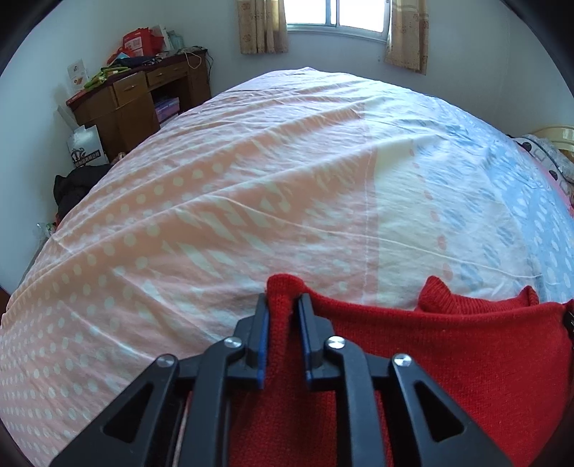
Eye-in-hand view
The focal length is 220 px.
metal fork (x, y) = not in the image
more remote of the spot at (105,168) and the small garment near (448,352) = the spot at (105,168)
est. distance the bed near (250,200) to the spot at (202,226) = 40mm
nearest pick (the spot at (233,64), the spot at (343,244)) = the spot at (343,244)
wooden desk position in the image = (140,96)
